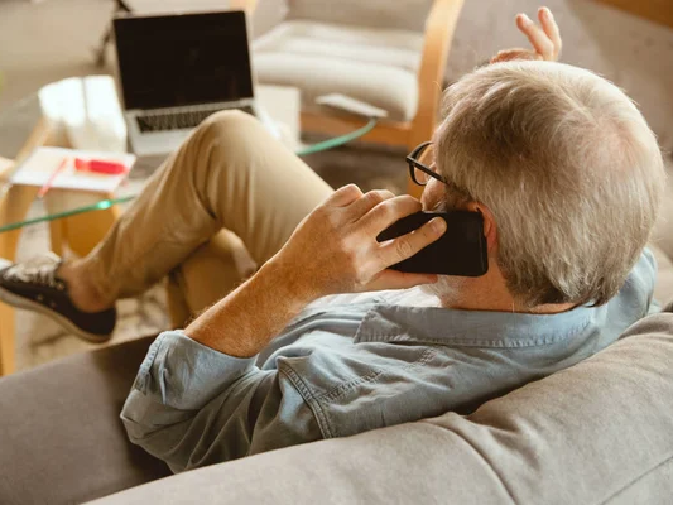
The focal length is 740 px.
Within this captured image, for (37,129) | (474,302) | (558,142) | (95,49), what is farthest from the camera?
(95,49)

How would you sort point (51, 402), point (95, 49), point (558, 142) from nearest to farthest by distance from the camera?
point (558, 142) < point (51, 402) < point (95, 49)

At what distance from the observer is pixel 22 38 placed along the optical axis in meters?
3.79

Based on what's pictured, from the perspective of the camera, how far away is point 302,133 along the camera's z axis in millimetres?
2052

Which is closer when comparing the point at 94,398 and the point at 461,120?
the point at 461,120

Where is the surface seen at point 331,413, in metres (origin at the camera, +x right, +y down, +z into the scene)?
(-0.01, 0.19, 0.87)

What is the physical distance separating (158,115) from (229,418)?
122 cm

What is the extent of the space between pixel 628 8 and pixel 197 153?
2.08m

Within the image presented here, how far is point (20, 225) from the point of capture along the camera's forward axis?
1586mm

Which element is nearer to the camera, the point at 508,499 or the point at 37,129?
the point at 508,499

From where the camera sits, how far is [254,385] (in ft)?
3.30

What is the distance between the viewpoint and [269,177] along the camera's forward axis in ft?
4.79

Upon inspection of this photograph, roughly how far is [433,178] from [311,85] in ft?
4.91

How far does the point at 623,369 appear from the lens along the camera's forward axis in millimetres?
816

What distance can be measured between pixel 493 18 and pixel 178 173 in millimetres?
2247

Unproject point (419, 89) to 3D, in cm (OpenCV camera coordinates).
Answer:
(28, -55, 250)

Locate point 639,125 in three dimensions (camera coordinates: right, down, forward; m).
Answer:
(0.34, -0.14, 0.84)

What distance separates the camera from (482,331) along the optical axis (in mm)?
924

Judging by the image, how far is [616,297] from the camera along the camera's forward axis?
1.12m

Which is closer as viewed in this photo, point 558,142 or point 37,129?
point 558,142

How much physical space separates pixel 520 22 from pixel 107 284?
3.30 ft

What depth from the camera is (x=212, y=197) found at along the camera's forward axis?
146cm

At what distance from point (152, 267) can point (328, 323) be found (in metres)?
0.58
